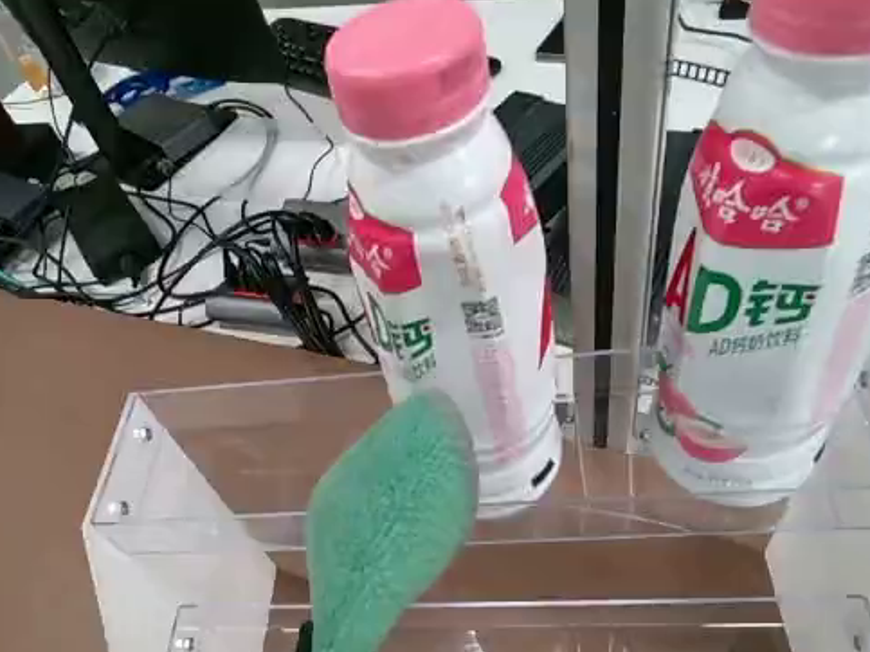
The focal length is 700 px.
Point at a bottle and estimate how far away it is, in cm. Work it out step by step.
Pixel: (447, 254)
Opposite edges: (358, 283), (541, 230)
Size in the image = √((541 - 358)² + (283 - 230)²) = 191 px
Real size ≈ 5.7 cm
Distance = focal length × real size / size in the image = 700 × 5.7 / 191 = 20.9 cm
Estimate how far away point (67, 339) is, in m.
0.75
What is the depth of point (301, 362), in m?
0.65
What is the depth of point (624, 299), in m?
0.38
